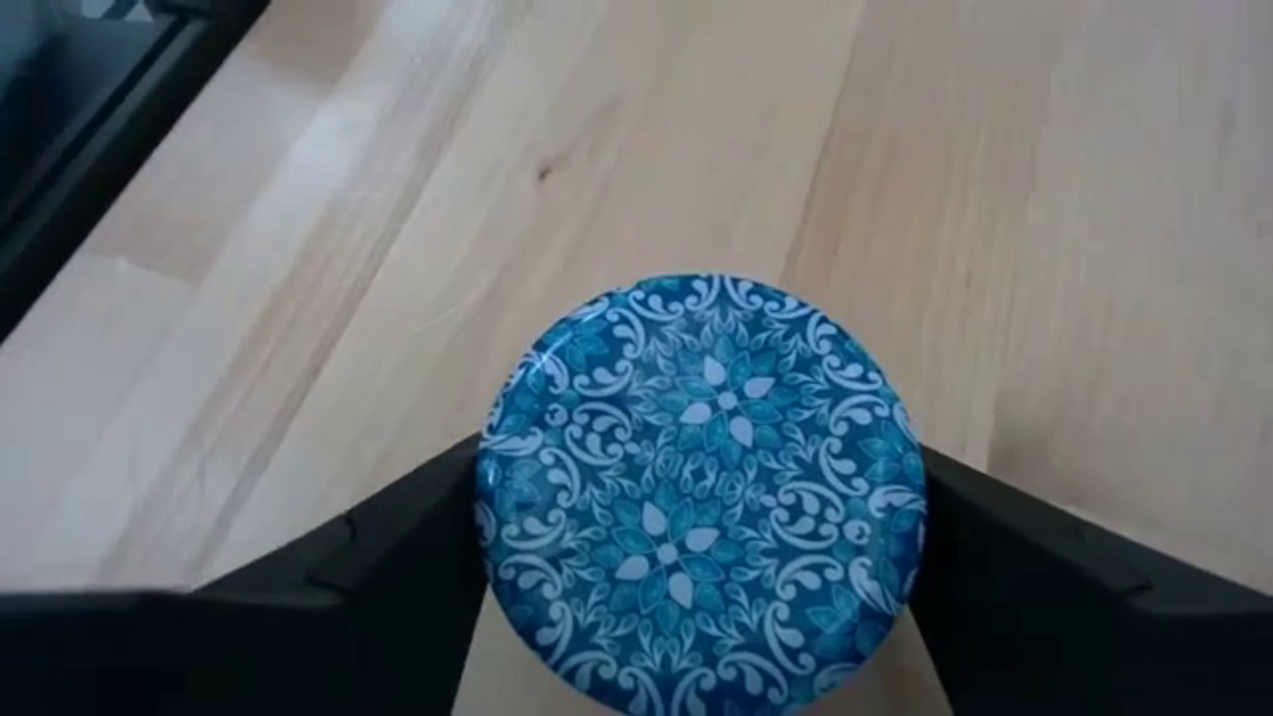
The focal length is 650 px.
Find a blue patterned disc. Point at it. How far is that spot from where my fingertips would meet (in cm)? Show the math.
Where the fingertips would meet: at (696, 463), depth ≈ 10.9 cm
Blue patterned disc: at (701, 470), depth ≈ 8.7 cm
Forward = object depth - fingertip depth = 8.7 - 10.9 = -2.2 cm
Right of the fingertips ≈ -0.2 cm
Down from the fingertips ≈ -0.3 cm
Straight-line distance = √(forward² + right² + down²) = √((-2.2)² + (-0.2)² + (-0.3)²) = 2.2 cm
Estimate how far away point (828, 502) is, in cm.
8.4
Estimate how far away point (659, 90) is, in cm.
17.1
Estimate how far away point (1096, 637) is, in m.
0.06
